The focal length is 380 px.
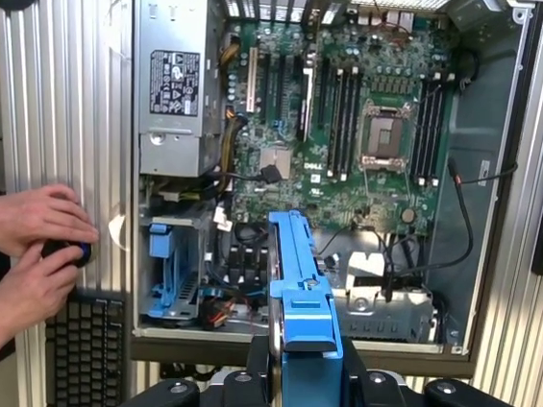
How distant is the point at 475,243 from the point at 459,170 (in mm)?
110

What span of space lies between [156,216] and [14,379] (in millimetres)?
1696

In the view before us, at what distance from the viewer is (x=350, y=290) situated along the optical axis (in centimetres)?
51.1

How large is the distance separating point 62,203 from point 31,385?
1.135ft

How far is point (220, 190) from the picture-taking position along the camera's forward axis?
1.624 feet

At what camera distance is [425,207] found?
0.57 metres

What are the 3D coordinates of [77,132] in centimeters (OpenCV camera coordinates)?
(-29.5, -10.7, 57.3)

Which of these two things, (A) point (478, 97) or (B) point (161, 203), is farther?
(A) point (478, 97)

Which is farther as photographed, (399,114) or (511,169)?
(399,114)

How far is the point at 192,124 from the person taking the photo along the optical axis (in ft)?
1.32

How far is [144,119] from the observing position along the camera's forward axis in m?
0.40

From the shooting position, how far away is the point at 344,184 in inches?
22.31

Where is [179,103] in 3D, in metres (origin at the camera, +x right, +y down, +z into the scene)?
(-0.097, -0.106, 0.398)

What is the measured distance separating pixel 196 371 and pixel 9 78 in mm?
538

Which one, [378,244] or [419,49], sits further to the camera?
[378,244]

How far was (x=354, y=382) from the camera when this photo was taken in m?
0.10

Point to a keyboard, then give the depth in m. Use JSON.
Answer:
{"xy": [86, 356], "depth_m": 0.602}

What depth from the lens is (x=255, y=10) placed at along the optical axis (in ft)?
1.58
